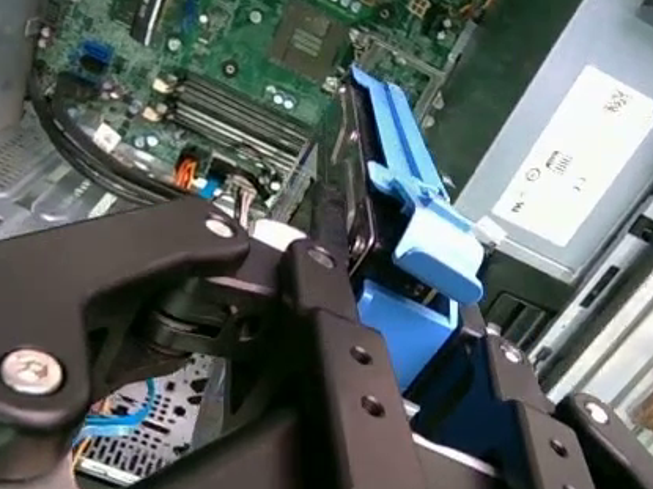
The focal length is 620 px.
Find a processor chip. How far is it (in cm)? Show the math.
Location: (309, 41)
Edges: (277, 26), (337, 54)
Size in pixels = √((337 − 277)² + (54 − 26)²) = 66 px
Physical size ≈ 4.2 cm
Depth = focal length × physical size / size in pixels = 620 × 4.2 / 66 = 39.5 cm
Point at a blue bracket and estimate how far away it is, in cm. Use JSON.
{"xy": [438, 250], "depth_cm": 13.1}
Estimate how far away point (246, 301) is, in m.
0.105
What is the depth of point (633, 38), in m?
0.264
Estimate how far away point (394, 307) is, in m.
0.128
